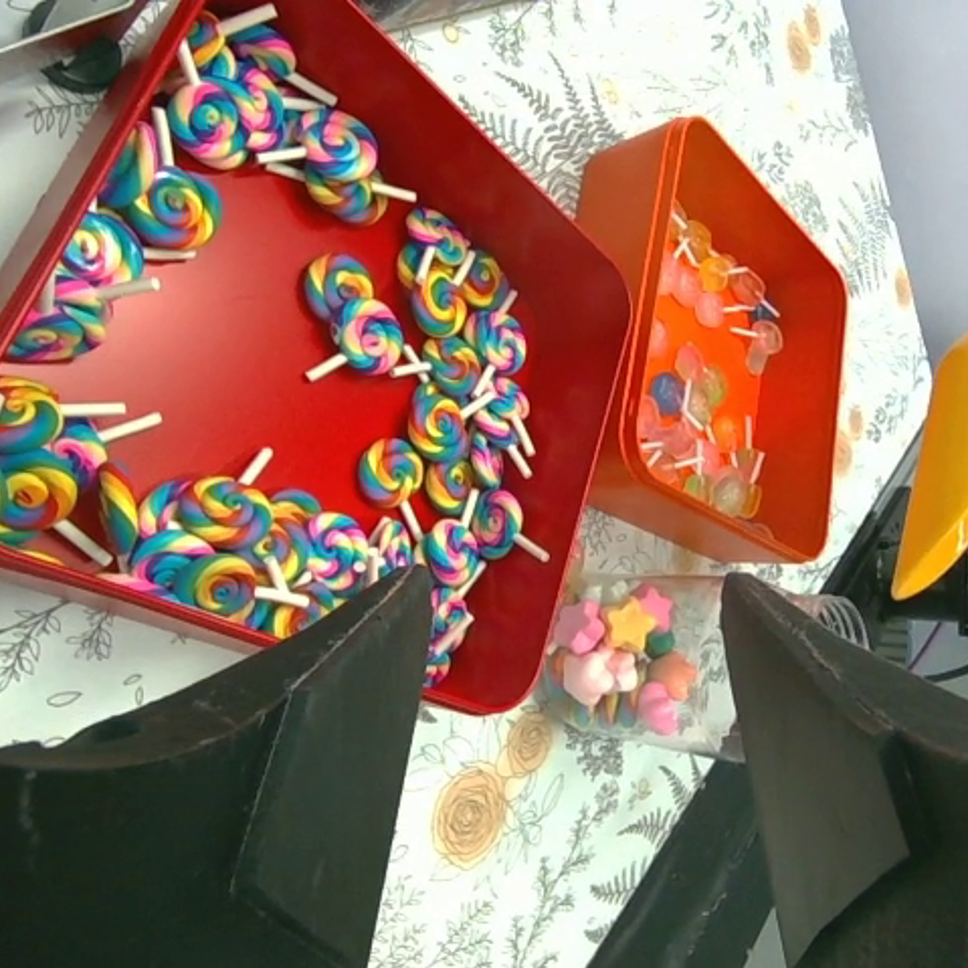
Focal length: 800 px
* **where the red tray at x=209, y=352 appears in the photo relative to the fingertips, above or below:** Above.
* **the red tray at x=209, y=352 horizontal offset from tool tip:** Left: 11.9 centimetres.
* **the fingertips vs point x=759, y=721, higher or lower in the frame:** Higher.
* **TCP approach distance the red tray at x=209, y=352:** 11.4 centimetres.
